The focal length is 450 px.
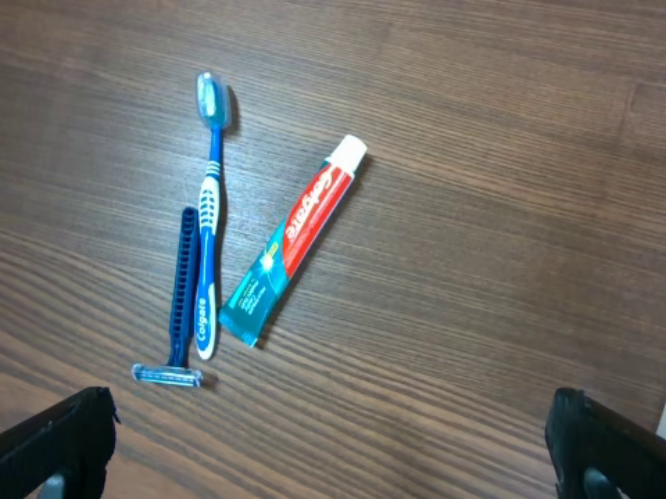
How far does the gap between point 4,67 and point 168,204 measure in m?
0.181

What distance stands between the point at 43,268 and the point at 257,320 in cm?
16.2

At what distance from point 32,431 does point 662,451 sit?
0.320ft

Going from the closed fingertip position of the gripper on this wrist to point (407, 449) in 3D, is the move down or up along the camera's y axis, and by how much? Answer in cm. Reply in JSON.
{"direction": "down", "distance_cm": 8.6}

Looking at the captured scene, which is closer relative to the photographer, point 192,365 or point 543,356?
point 543,356

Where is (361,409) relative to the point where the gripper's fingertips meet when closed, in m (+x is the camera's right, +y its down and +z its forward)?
(0.018, 0.064, 0.179)

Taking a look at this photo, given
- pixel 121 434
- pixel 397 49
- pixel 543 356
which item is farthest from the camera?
pixel 397 49

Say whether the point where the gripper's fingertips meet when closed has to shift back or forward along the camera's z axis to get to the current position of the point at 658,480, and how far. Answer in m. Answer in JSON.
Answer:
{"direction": "back", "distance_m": 0.032}

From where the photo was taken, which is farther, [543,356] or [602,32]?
[602,32]

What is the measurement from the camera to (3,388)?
303 millimetres

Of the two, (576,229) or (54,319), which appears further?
(54,319)

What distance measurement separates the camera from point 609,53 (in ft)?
0.959

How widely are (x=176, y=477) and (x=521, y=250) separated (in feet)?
0.846

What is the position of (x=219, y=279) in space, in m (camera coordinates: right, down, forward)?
(-0.075, 0.020, 0.297)

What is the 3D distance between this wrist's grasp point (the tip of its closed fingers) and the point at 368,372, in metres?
0.188

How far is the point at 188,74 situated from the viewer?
1.066 feet

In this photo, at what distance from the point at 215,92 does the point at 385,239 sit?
14.7cm

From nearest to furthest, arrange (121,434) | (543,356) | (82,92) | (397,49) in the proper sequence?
(543,356)
(121,434)
(397,49)
(82,92)

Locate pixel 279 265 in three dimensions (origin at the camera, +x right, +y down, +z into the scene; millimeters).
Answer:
(-33, 10, 277)

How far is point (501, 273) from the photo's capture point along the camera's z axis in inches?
10.93

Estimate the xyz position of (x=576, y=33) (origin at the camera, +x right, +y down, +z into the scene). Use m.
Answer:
(0.162, -0.144, 0.297)

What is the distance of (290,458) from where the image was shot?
275mm

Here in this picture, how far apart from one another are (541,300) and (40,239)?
0.339 m

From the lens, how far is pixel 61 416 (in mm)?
78

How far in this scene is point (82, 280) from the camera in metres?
0.308

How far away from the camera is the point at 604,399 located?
0.260m

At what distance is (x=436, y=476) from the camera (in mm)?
264
